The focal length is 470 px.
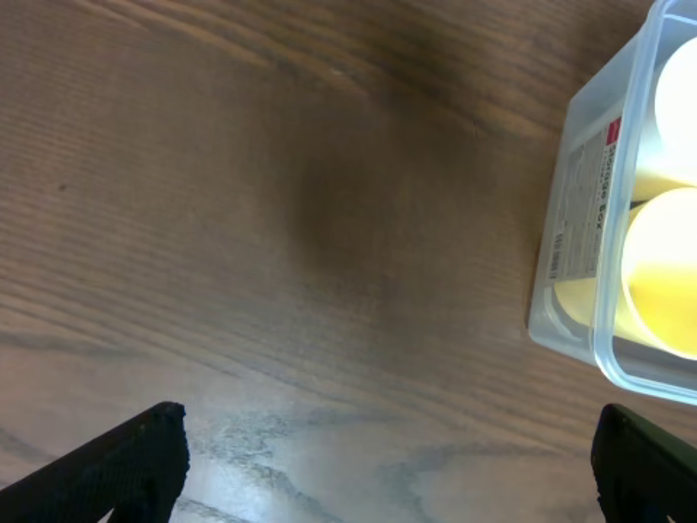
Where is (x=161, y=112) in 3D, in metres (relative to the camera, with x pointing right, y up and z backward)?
(-0.108, 0.087, -0.282)

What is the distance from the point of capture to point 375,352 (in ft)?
0.91

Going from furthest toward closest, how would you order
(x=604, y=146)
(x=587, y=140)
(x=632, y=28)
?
(x=632, y=28) → (x=587, y=140) → (x=604, y=146)

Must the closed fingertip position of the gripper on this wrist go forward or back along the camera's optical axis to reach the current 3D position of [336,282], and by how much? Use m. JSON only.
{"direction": "forward", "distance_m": 0.184}

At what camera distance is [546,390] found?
28.1 centimetres

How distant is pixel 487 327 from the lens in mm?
282

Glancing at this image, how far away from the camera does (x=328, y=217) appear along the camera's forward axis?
28.2cm

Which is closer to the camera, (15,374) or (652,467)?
(652,467)

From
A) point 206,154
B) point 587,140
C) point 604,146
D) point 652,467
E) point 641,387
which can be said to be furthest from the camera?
point 206,154

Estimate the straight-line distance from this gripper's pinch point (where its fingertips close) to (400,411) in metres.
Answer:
0.19

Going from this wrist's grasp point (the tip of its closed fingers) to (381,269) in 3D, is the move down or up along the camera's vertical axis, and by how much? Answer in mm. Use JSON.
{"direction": "up", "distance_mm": 29}

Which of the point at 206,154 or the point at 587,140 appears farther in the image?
the point at 206,154

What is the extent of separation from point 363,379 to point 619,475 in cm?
20.2

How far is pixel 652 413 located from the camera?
283mm

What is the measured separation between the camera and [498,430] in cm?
27.7

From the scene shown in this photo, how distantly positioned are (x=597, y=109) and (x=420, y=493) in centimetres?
23.9

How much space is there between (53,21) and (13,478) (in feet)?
0.83

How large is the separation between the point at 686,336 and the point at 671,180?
0.08 metres

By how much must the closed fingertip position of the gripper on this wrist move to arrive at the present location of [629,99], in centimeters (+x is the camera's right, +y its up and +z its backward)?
(11.7, 10.5, -10.3)

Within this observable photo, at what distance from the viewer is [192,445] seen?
0.878ft

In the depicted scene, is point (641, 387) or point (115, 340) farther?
point (115, 340)

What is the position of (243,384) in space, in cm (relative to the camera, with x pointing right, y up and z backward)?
(-5.9, -6.9, -27.2)

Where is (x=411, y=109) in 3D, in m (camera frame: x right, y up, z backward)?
(0.040, 0.094, -0.291)

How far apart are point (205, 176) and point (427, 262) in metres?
0.14

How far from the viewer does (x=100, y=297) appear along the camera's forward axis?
0.27 meters

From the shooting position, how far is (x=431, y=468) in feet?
0.90
